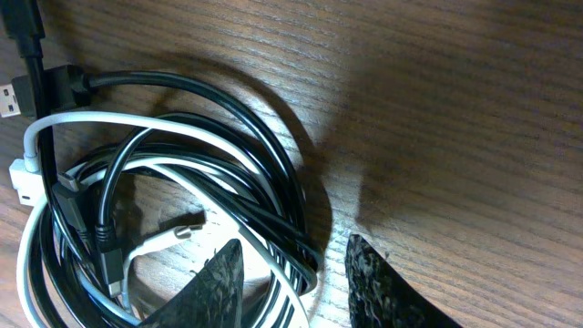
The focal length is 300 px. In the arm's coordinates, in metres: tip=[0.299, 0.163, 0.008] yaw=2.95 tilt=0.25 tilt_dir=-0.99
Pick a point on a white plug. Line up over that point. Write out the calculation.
White plug: at (27, 180)
Going straight down, the gripper lands at: (291, 260)
Gap right in the image ≈ -0.099 m
Gap up in the image ≈ 0.024 m
Image right, in the arm's axes = (cos(yaw), sin(yaw)) = (cos(2.95), sin(2.95)) = (-0.982, 0.190)
Image up, in the arm's axes = (-sin(yaw), cos(yaw)) = (-0.190, -0.982)
Move = gap right × image right + gap up × image up = -0.099 × (-0.982, 0.190) + 0.024 × (-0.190, -0.982) = (0.093, -0.042) m
Target = tip + move = (0.299, 0.163) + (0.093, -0.042) = (0.392, 0.121) m
Length of the move = √(0.093² + (-0.042)²) = 0.102 m
Already lined up (within 0.02 m)? 0.102 ≥ 0.02, so no
